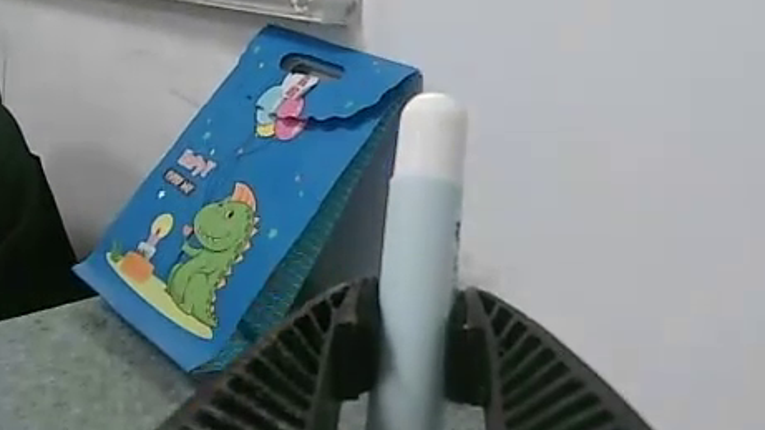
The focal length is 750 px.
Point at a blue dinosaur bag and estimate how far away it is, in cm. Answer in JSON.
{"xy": [206, 258], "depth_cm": 55.7}
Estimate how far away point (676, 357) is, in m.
0.461
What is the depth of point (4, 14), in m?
1.032
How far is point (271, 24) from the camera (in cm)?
67.0
